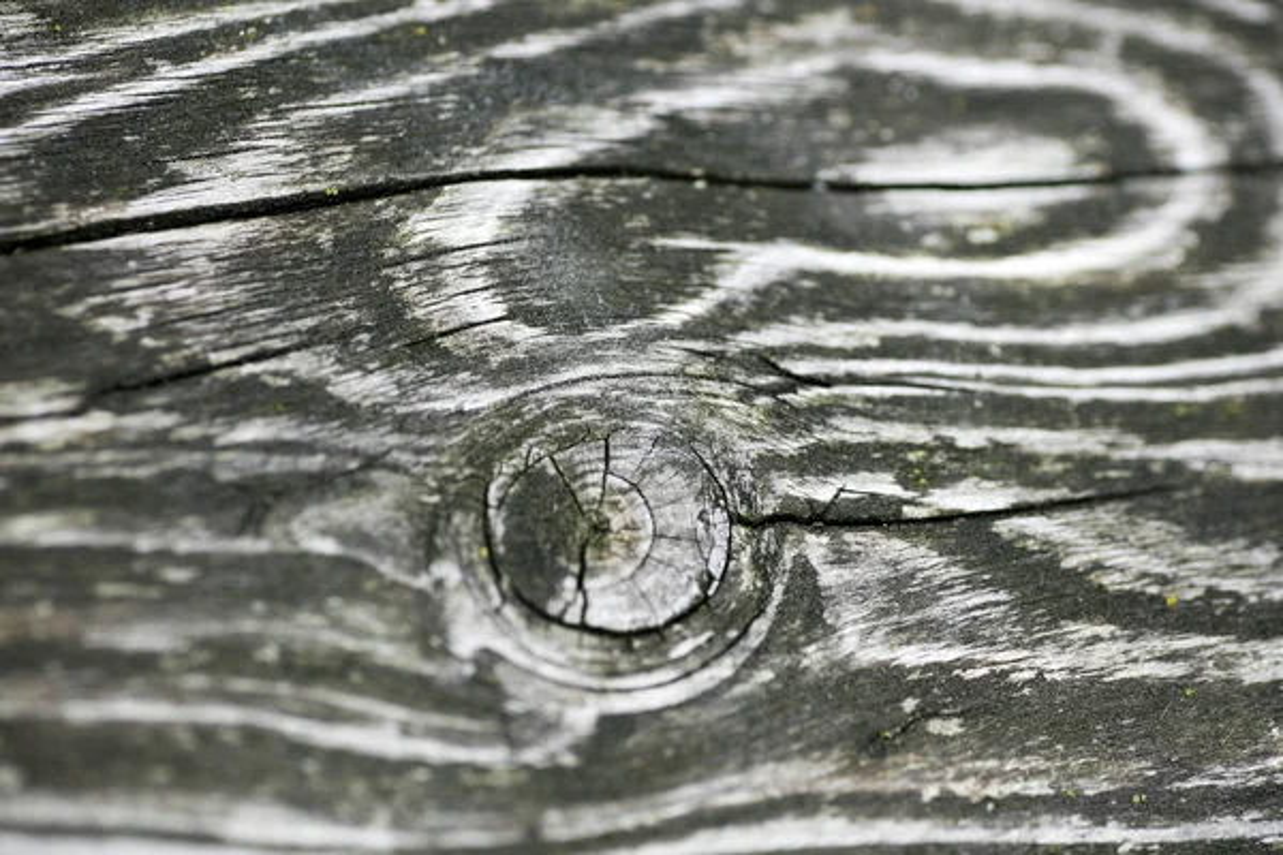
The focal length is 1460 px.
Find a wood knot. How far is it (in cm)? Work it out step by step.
Location: (621, 554)
Edges: (488, 486), (762, 627)
Size in the image = √((762 − 488)² + (627 − 486)²) = 308 px
True size ≈ 2.5 cm
Depth = focal length × true size ÷ size in the image = 1460 × 2.5 ÷ 308 = 11.9 cm
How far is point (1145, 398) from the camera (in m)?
0.14
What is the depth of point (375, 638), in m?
0.11
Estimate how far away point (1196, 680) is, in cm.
12.6
